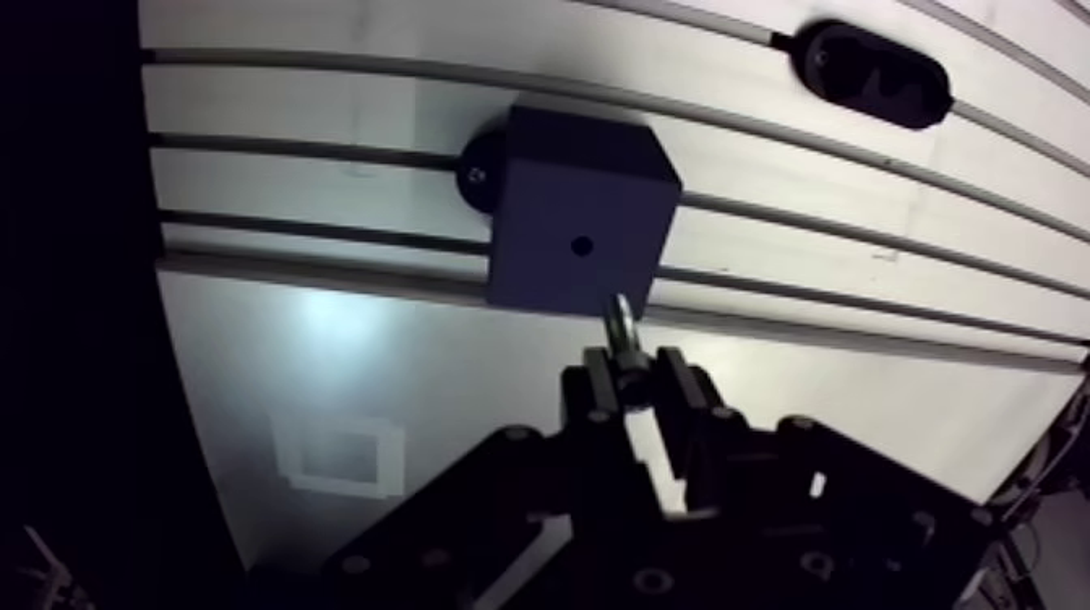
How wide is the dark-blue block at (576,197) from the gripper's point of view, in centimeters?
7.3 cm
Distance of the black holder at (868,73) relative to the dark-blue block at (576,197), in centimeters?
16.1 cm
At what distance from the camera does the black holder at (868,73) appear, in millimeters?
253 mm
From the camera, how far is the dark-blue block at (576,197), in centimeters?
25.7 cm
